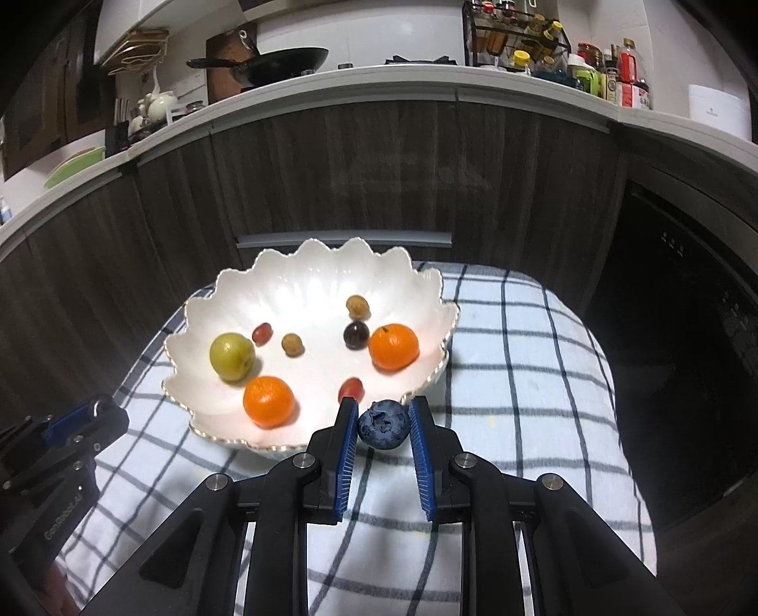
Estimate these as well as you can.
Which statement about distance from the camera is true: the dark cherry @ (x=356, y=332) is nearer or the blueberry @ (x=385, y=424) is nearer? The blueberry is nearer.
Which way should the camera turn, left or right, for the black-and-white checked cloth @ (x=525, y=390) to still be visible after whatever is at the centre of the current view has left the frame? Right.
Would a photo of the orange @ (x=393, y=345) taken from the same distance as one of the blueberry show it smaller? No.
